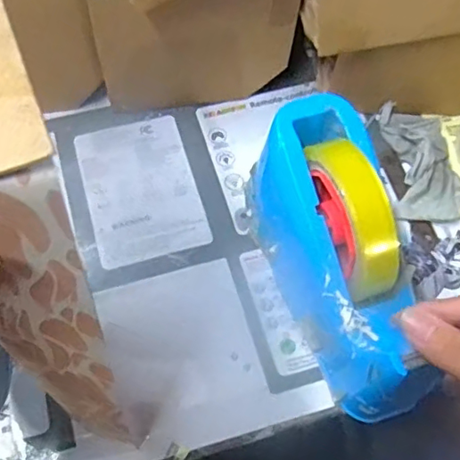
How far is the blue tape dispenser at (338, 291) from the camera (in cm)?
38.6
